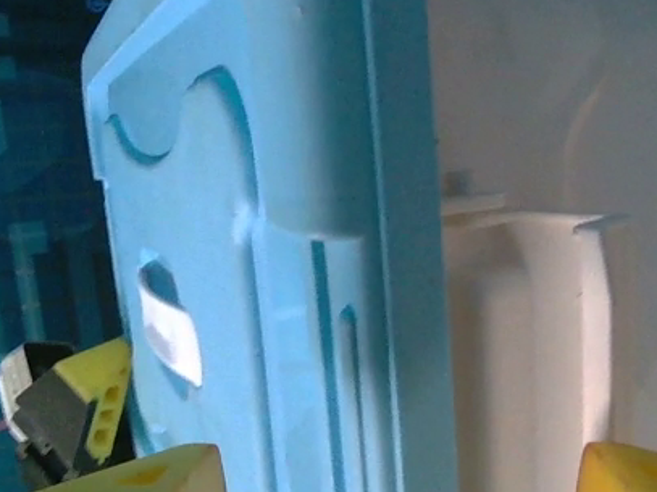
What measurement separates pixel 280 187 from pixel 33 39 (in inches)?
27.10

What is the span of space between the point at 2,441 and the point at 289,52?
737mm

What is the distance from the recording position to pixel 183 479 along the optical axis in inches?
3.14

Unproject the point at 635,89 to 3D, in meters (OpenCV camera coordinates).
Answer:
(0.071, -0.036, 0.140)

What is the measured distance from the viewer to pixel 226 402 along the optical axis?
168 millimetres

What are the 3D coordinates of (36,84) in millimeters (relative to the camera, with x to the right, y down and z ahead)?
(-304, -169, 689)

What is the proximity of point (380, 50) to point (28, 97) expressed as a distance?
69.0 centimetres

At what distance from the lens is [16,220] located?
691 millimetres

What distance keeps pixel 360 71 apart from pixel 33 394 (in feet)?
1.120

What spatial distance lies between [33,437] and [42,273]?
0.372 metres

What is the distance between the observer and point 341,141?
0.089m

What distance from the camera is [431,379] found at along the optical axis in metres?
0.094

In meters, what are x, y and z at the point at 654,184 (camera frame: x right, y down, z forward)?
(0.079, -0.015, 0.147)

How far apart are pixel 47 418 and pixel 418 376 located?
1.057 feet

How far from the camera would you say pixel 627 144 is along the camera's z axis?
140 mm

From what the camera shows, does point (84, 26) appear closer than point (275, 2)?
No

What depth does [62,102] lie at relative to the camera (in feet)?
2.296

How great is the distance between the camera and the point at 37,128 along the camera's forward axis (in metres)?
0.692

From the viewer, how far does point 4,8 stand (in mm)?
672
